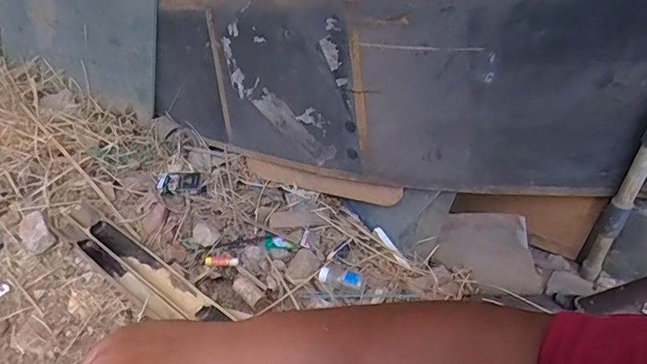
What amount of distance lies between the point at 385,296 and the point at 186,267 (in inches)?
17.68

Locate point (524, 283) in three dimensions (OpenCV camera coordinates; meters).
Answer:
(0.431, 0.216, 0.989)

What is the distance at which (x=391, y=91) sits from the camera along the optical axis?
34.37 inches

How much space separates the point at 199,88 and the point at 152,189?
29.8 cm

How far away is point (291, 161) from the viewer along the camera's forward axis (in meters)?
1.133

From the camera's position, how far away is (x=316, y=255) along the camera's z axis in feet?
3.388

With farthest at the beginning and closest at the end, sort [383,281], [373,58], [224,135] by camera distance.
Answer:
[224,135] → [383,281] → [373,58]

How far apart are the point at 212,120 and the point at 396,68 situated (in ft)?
1.987

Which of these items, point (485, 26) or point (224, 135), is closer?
point (485, 26)

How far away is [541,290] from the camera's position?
995 millimetres

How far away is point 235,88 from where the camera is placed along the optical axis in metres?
1.145

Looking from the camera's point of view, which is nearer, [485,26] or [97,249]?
[485,26]

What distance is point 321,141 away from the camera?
1027mm

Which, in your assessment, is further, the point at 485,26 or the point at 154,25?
the point at 154,25

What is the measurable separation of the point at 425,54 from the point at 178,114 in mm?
815

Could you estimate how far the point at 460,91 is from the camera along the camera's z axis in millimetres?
848

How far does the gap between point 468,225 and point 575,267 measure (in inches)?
10.33

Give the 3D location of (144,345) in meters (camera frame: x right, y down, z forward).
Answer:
(-0.111, 0.101, 0.287)

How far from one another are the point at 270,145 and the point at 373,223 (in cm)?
32.2

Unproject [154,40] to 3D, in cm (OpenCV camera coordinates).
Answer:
(-47.5, -39.8, 130.1)

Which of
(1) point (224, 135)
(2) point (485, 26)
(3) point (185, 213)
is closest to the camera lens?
(2) point (485, 26)

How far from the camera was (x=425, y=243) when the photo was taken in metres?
1.019

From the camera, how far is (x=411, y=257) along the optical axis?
99.8 centimetres
